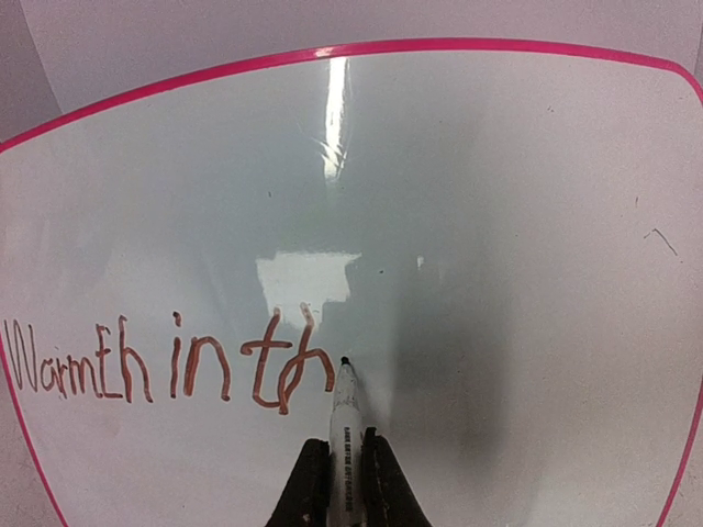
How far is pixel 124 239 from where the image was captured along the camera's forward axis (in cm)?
15.6

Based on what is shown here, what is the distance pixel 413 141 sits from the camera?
0.137 metres

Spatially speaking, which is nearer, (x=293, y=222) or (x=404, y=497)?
(x=404, y=497)

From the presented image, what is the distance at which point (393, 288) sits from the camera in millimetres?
144

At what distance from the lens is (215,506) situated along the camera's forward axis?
16.6 cm

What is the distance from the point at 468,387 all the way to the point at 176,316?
0.421ft

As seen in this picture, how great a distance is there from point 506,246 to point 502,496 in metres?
0.119

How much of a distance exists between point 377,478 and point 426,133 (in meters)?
0.118

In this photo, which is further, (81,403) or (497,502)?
(81,403)

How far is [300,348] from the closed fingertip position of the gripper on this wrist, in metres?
0.063

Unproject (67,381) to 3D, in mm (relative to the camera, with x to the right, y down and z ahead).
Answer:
(-156, 65, 170)

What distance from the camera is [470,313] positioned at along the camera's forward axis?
0.141 m

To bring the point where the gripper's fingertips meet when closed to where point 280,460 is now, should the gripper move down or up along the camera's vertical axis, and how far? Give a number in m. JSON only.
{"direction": "down", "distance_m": 0.038}

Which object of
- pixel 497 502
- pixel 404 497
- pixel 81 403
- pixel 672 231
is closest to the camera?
pixel 404 497

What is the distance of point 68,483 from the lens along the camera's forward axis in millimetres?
181

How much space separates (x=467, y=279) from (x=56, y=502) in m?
0.312

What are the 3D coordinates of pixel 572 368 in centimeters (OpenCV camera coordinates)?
(9.8, 4.3, 13.8)

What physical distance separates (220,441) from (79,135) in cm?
16.8

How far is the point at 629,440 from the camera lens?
0.137 meters

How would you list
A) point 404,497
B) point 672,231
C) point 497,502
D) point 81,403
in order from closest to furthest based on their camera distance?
point 404,497, point 672,231, point 497,502, point 81,403

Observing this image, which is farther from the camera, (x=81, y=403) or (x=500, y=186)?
(x=81, y=403)

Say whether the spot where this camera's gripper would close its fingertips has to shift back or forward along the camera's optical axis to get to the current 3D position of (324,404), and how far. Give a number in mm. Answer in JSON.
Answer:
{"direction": "forward", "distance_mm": 58}

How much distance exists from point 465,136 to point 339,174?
51mm

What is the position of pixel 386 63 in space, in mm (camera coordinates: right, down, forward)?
(17, -80, 134)

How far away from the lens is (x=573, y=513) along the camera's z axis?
14.4 centimetres

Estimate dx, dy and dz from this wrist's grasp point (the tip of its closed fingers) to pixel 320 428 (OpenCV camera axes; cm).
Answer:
(-1.2, 1.9, 6.0)

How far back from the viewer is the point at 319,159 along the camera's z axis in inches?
5.58
